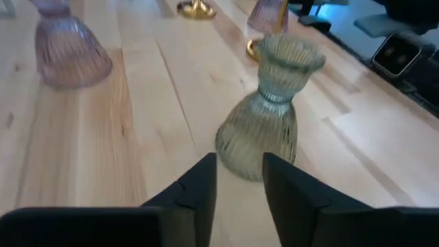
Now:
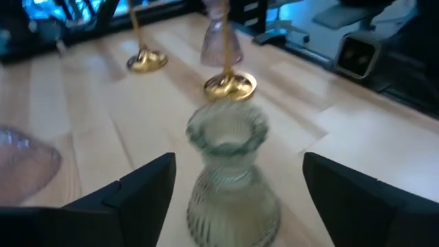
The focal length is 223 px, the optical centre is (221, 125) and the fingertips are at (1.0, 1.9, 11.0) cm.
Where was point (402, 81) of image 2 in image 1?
[433, 88]
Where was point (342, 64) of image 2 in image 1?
[378, 60]
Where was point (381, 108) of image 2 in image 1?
[404, 107]
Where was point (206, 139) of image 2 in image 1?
[278, 52]
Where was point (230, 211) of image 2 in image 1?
[257, 135]
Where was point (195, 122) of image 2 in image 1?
[272, 40]
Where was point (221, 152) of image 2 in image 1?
[286, 65]
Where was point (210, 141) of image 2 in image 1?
[280, 55]
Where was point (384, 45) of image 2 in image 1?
[427, 50]
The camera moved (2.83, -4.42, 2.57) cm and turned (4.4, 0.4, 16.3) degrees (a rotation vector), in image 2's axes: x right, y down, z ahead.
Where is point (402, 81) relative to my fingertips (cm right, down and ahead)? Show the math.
Same point in image 1: (433, 88)
Lens distortion: small
Corrected for the turn = (433, 88) rotated by (-4.4, -0.4, -16.3) degrees = (410, 49)
Disparity in y = 49 - 81 = -32 px
Pixels from centre = 49 - 125 = -76 px
Depth = (focal length * move down - pixels from centre * move ahead) / disparity = (223 * (-4.42) - (-76) * 2.57) / (-32) = (-985.66 - (-195.32)) / (-32) = -790.34 / (-32) = 24.7 cm
Right of the camera ≈ 20.5 cm
Down from the camera ≈ -4.9 cm
From the fingertips = (right, down, depth) - fingertips = (20.5, -4.9, 24.7) - (1.0, 1.9, 11.0) = (19.5, -6.8, 13.7) cm
Would closing now pinch that exact spot? no
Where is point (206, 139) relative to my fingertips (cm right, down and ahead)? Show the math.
Same point in image 1: (278, 52)
Lens distortion: small
Corrected for the turn = (278, 52) rotated by (-4.4, -0.4, -16.3) degrees = (255, 58)
Disparity in y = 58 - 139 = -81 px
Pixels from centre = 58 - 125 = -67 px
Depth = (focal length * move down - pixels from centre * move ahead) / disparity = (223 * (-4.42) - (-67) * 2.57) / (-81) = (-985.66 - (-172.19)) / (-81) = -813.47 / (-81) = 10.0 cm
Right of the camera = (x - centre x) * depth / focal length = (206 - 221) * 10.0 / 223 = -0.7 cm
Down from the camera = (y - centre y) * depth / focal length = (139 - 125) * 10.0 / 223 = 0.6 cm
From the fingertips = (right, down, depth) - fingertips = (-0.7, 0.6, 10.0) - (1.0, 1.9, 11.0) = (-1.7, -1.3, -1.0) cm
Would closing now pinch that exact spot? maybe
